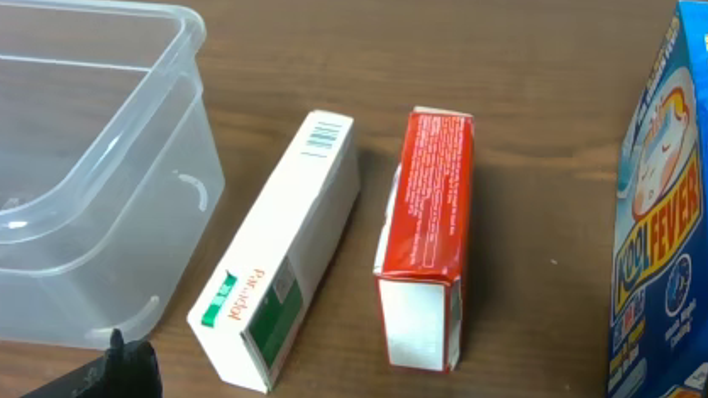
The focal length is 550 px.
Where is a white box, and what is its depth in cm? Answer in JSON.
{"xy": [244, 317], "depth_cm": 19.3}
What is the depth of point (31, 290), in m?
0.21
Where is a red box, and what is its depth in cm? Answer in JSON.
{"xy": [425, 227], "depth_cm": 19.7}
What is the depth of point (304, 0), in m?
0.45
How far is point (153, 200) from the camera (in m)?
0.23
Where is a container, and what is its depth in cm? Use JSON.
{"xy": [80, 80], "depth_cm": 28.1}
